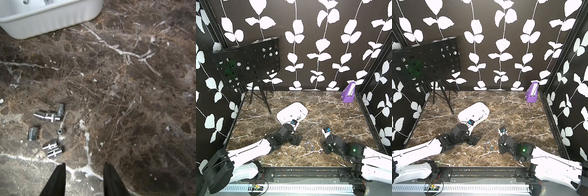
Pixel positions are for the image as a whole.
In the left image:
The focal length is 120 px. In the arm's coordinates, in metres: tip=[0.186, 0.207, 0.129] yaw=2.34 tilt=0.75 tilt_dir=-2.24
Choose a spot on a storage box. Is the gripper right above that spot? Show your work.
Storage box: at (42, 23)
Spot straight below the gripper: (92, 151)
Offset right in the image ~ -0.092 m
Offset up in the image ~ 0.220 m
Image right, in the arm's axes = (cos(yaw), sin(yaw)) = (cos(2.34), sin(2.34)) = (-0.696, 0.718)
Image up, in the arm's axes = (-sin(yaw), cos(yaw)) = (-0.718, -0.696)
Move = offset right * image right + offset up * image up = -0.092 * (-0.696, 0.718) + 0.220 * (-0.718, -0.696) = (-0.094, -0.219) m
Goal = tip + move = (0.186, 0.207) + (-0.094, -0.219) = (0.092, -0.012) m
Distance to move = sqrt((-0.094)**2 + (-0.219)**2) = 0.238 m
Lined up (within 0.02 m)? 0.238 >= 0.02, so no
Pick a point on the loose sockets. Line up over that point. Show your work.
Loose sockets: at (50, 118)
Spot straight below the gripper: (92, 151)
Offset right in the image ~ -0.072 m
Offset up in the image ~ 0.052 m
Image right, in the arm's axes = (cos(yaw), sin(yaw)) = (cos(2.34), sin(2.34)) = (-0.696, 0.718)
Image up, in the arm's axes = (-sin(yaw), cos(yaw)) = (-0.718, -0.696)
Move = offset right * image right + offset up * image up = -0.072 * (-0.696, 0.718) + 0.052 * (-0.718, -0.696) = (0.013, -0.088) m
Goal = tip + move = (0.186, 0.207) + (0.013, -0.088) = (0.199, 0.119) m
Distance to move = sqrt(0.013**2 + (-0.088)**2) = 0.089 m
Lined up already (within 0.02 m)? 0.089 >= 0.02, so no
